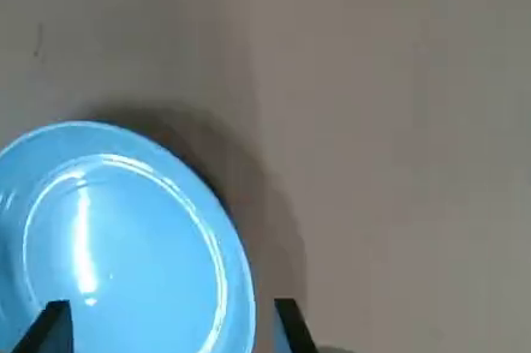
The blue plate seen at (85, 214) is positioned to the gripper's left.
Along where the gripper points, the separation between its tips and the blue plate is 0.136m.
